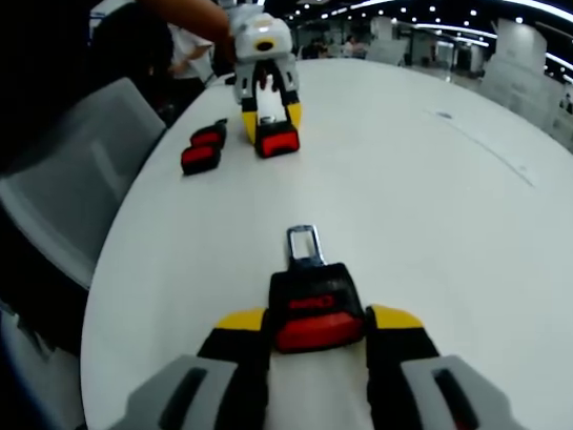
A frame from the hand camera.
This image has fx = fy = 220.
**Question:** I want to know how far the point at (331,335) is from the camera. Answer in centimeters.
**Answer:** 9.8 centimetres

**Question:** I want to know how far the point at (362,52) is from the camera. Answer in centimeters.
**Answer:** 384.4 centimetres

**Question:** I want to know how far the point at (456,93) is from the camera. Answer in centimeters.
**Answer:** 56.0 centimetres

